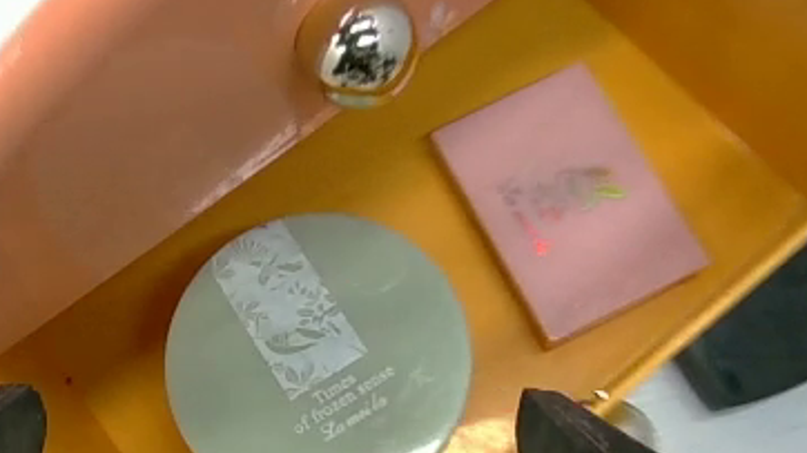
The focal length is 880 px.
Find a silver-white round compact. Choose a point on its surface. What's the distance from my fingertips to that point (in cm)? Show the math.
Where the fingertips would meet: pixel (275, 408), depth ~ 14.9 cm
Silver-white round compact: pixel (315, 360), depth ~ 21.4 cm
Forward = object depth - fingertip depth = 21.4 - 14.9 = 6.5 cm
Right of the fingertips ~ 0.8 cm
Down from the fingertips ~ -0.4 cm
Straight-line distance = sqrt(forward**2 + right**2 + down**2) = sqrt(6.5**2 + 0.8**2 + (-0.4)**2) = 6.6 cm
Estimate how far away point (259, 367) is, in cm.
21.5
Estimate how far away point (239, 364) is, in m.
0.216
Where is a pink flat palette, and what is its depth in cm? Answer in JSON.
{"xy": [569, 201], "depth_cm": 25.6}
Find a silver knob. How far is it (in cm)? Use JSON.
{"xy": [362, 47], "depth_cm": 16.0}
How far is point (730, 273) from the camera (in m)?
0.252
